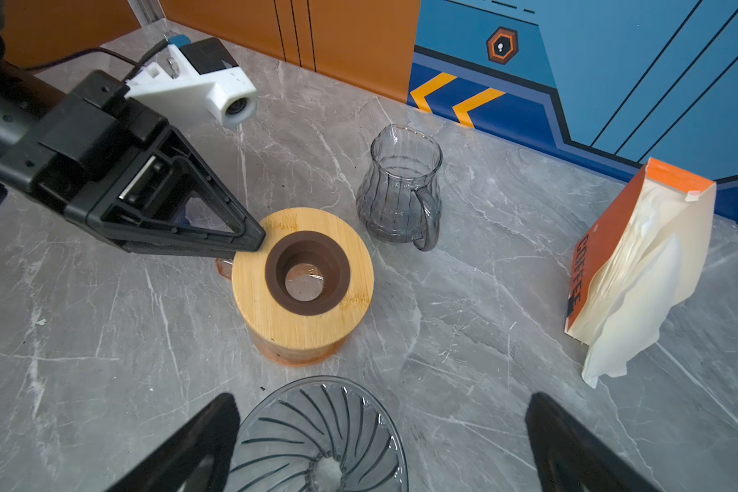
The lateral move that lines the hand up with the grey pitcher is 1.5 cm right.
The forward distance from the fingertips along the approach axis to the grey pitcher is 22.9 cm.
